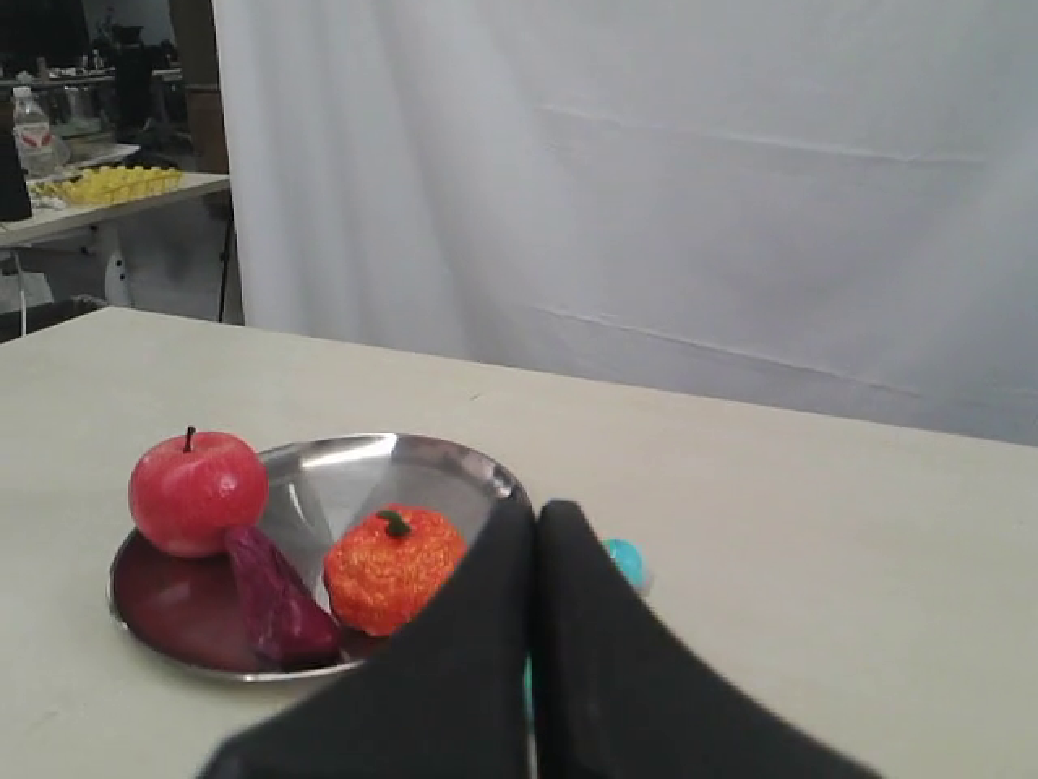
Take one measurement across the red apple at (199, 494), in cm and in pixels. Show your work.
Real size ≈ 7.2 cm
Edges: (156, 446), (229, 527)
Size in pixels = √((229 - 156)² + (527 - 446)²) = 109 px
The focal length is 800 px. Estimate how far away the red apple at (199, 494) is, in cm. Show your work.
Depth = focal length · real size / size in pixels = 800 · 7.2 / 109 = 52.8 cm
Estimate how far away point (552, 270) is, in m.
1.178
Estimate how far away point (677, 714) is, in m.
0.064
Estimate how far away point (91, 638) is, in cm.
45.8
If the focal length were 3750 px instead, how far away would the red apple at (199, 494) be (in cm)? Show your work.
Depth = focal length · real size / size in pixels = 3750 · 7.2 / 109 = 247.7 cm
